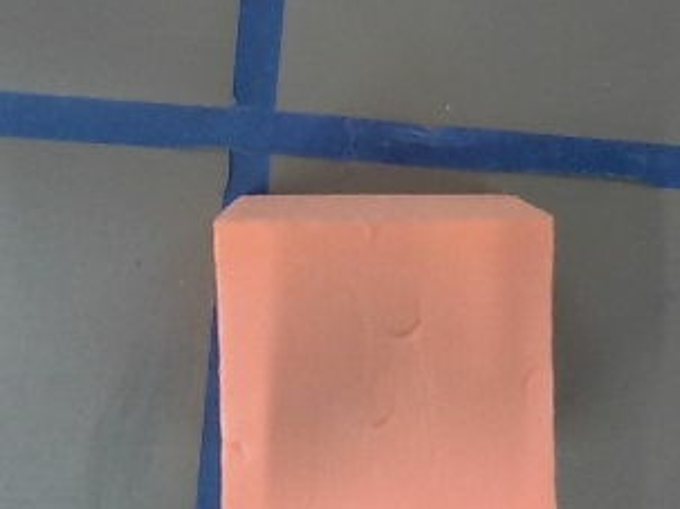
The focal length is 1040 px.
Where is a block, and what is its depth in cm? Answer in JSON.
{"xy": [387, 319], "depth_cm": 17.5}
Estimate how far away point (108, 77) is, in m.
0.23
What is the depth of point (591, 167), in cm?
23.2
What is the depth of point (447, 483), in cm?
17.6
